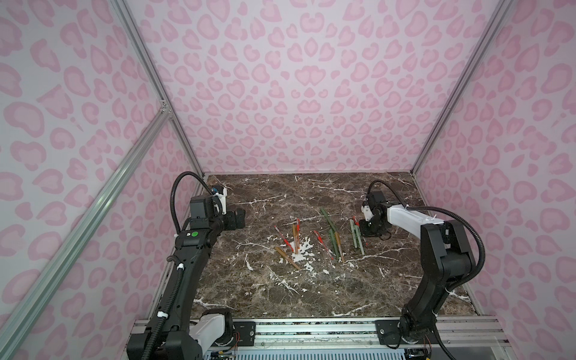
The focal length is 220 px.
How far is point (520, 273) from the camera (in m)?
0.693
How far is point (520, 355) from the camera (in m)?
0.696
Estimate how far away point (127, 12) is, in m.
0.708
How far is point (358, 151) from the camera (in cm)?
117.1
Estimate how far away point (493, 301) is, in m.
0.791
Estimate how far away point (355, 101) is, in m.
0.971
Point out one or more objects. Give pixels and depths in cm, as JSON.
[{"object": "gold pen", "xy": [281, 252], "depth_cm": 93.2}, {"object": "gold pen", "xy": [294, 228], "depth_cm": 100.4}, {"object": "dark green pen long", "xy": [321, 208], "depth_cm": 107.0}, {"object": "aluminium frame diagonal", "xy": [142, 142], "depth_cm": 78.7}, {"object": "gold pen thin", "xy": [337, 234], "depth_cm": 98.6}, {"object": "dark green pen short", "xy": [332, 235], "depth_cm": 97.4}]
